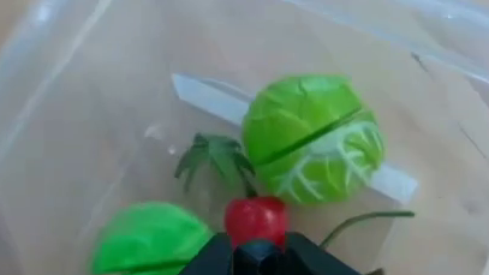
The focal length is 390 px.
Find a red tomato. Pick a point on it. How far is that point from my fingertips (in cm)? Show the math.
Where the fingertips would meet: at (261, 250), depth ≈ 10.9 cm
Red tomato: at (256, 214), depth ≈ 13.8 cm
Ahead = object depth - fingertip depth = 13.8 - 10.9 = 2.9 cm
Right of the fingertips ≈ 0.1 cm
Down from the fingertips ≈ -0.8 cm
Total distance = sqrt(ahead^2 + right^2 + down^2) = sqrt(2.9^2 + 0.1^2 + (-0.8)^2) = 3.0 cm
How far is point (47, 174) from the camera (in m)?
0.192
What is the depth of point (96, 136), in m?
0.194
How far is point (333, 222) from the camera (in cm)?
16.9
